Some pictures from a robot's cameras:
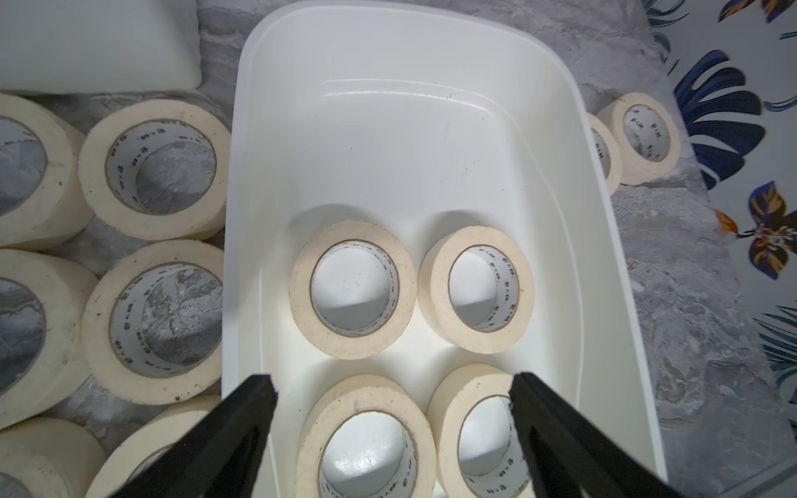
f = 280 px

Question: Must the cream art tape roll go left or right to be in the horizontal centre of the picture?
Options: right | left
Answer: right

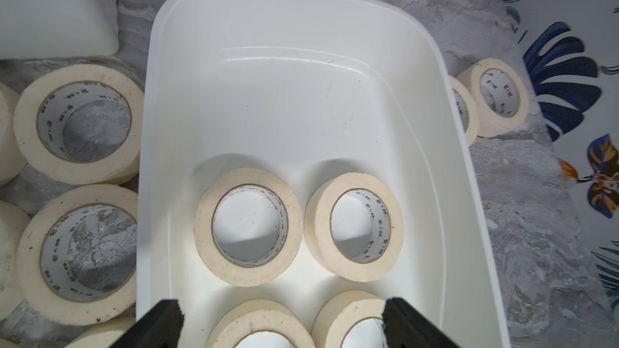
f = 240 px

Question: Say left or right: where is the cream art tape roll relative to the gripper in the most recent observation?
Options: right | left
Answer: left

